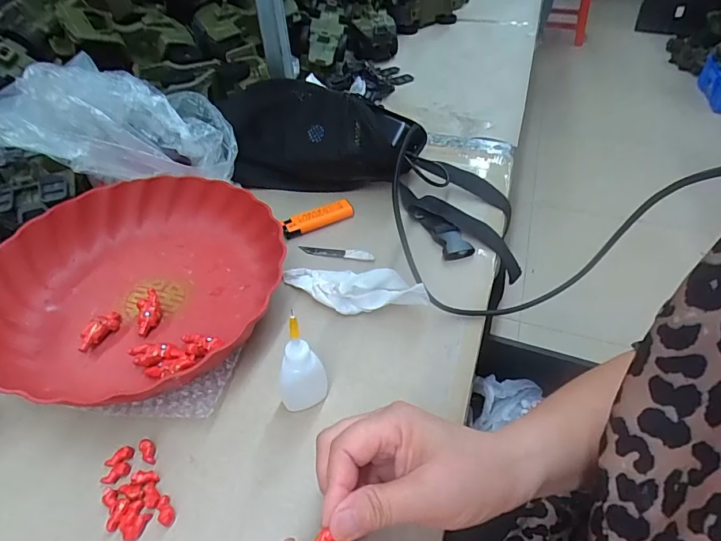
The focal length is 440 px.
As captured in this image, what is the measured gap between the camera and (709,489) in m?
0.187

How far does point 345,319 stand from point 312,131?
0.234 meters

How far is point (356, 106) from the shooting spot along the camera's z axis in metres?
0.491

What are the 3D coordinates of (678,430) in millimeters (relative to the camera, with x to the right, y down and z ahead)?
(155, 78, 214)

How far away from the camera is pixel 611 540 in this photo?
8.49 inches

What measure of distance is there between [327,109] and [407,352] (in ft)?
0.950

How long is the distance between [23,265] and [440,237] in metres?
0.393

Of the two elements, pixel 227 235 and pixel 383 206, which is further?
pixel 383 206

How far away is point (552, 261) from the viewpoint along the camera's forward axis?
1.551 m

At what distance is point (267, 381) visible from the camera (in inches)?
13.72

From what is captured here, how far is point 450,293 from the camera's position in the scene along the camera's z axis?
0.449 metres

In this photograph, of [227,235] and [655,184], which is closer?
[227,235]

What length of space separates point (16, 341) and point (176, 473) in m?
0.187

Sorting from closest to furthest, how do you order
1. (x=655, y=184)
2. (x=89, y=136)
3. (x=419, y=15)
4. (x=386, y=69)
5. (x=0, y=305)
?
1. (x=0, y=305)
2. (x=89, y=136)
3. (x=386, y=69)
4. (x=419, y=15)
5. (x=655, y=184)

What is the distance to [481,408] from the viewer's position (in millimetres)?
1048

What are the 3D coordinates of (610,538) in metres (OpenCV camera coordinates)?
(0.123, 0.132, 0.217)

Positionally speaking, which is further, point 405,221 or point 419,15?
point 419,15

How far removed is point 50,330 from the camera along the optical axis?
0.382 m

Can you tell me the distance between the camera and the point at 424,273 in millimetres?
448

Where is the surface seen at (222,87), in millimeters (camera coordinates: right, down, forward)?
(-201, -267, 643)

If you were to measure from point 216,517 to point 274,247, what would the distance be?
222 millimetres

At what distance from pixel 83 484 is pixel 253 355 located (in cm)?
14.1

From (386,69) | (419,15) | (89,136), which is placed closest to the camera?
(89,136)
